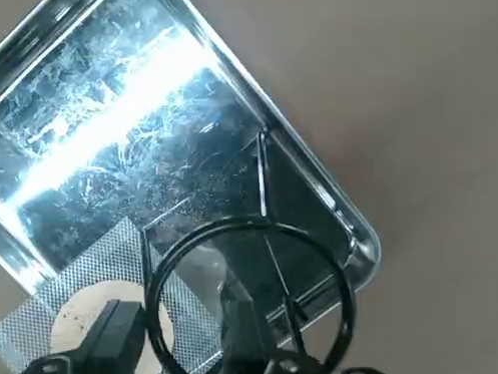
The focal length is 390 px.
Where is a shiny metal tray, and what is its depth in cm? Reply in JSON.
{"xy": [112, 110], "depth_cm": 25.6}
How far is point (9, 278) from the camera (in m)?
0.283
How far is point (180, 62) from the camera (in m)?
0.248
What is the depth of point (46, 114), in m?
0.257
